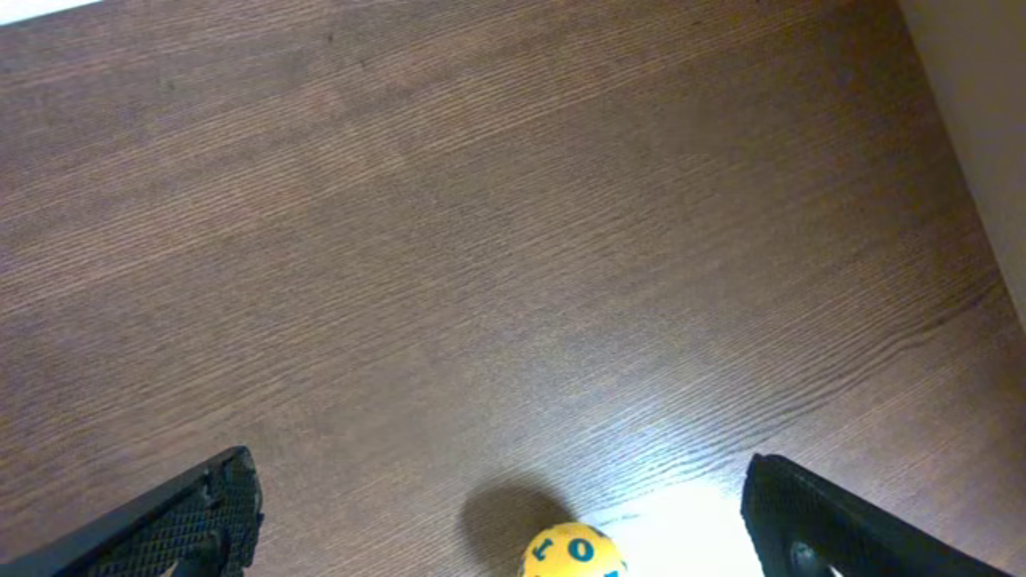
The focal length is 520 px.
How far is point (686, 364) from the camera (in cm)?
36.2
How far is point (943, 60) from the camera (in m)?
0.415
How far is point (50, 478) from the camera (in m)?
0.278
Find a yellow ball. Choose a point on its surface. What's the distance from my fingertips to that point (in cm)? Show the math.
Where the fingertips would meet: pixel (507, 477), depth: about 9.5 cm
Yellow ball: pixel (571, 552), depth: about 29.9 cm
Forward = object depth - fingertip depth = 29.9 - 9.5 = 20.4 cm
Right of the fingertips: about 3.7 cm
Down from the fingertips: about 11.8 cm
Straight-line distance = sqrt(forward^2 + right^2 + down^2) = sqrt(20.4^2 + 3.7^2 + 11.8^2) = 23.9 cm
